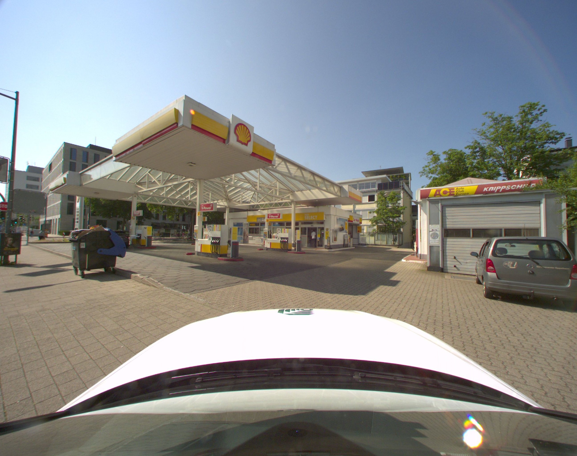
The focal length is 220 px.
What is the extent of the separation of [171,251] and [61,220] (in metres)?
71.7

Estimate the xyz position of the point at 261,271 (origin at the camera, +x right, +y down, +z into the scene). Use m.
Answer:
(-1.25, 1.74, 8.57)

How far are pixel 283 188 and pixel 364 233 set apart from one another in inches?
711

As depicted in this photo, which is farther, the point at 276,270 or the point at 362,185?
the point at 362,185

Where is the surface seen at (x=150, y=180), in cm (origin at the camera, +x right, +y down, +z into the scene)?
(-1358, -434, 2068)

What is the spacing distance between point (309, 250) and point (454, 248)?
11935 millimetres

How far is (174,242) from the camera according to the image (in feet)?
100

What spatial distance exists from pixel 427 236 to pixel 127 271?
39.5 ft

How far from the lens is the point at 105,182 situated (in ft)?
61.2

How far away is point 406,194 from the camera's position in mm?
36912

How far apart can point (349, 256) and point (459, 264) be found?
688 centimetres

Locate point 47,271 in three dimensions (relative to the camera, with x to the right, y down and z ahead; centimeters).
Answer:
(-850, 154, 749)

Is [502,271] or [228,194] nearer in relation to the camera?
[502,271]

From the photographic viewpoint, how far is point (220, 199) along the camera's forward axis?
2981 centimetres

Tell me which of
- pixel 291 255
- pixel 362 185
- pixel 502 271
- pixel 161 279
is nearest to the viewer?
pixel 502 271

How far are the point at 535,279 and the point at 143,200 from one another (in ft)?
128

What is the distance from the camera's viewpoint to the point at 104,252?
22.8 feet

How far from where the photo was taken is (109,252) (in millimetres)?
7069

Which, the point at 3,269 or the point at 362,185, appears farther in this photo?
the point at 362,185

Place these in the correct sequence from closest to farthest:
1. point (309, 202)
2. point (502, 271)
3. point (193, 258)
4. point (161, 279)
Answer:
point (502, 271) < point (161, 279) < point (193, 258) < point (309, 202)

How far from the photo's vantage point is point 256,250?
19049 mm

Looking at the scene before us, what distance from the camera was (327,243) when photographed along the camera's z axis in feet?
70.6

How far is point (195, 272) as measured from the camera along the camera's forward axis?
25.6 ft
